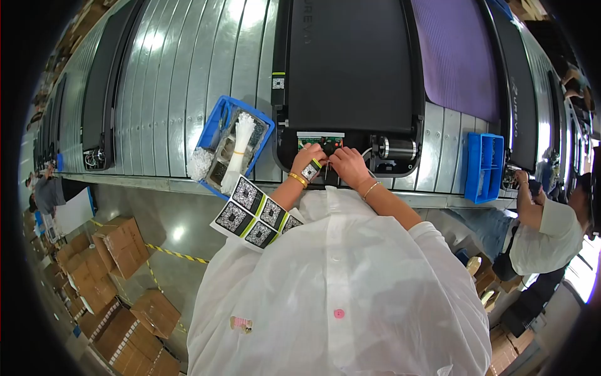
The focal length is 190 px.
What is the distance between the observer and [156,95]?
56.4 centimetres

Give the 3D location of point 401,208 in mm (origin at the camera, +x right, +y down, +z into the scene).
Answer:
(201, 44, 404)

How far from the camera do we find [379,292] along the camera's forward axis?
0.196 m

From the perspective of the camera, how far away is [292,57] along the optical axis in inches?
18.70

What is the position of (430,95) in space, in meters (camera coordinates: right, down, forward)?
(0.412, -0.327, 0.526)

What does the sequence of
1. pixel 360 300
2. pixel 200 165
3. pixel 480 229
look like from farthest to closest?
pixel 480 229 → pixel 200 165 → pixel 360 300

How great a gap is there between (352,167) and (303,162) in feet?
0.413

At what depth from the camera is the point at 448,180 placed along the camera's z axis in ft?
2.191

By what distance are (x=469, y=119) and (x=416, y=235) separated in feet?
2.190

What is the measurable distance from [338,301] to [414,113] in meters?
0.569

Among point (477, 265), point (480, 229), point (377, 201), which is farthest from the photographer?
point (477, 265)

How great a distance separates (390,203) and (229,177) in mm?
453

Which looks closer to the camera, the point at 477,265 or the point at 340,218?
the point at 340,218

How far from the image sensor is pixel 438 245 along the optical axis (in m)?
0.269

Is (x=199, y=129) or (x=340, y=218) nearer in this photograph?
(x=340, y=218)

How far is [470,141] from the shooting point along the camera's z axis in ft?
1.972

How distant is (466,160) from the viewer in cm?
64.3

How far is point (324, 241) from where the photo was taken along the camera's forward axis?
0.998 feet

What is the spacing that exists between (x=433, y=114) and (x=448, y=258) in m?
0.580

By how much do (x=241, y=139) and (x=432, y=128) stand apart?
0.674 m

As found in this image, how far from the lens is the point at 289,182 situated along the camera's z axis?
0.496m

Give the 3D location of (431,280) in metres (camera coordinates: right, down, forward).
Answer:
(0.146, 0.114, 0.187)

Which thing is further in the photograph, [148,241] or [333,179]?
[148,241]
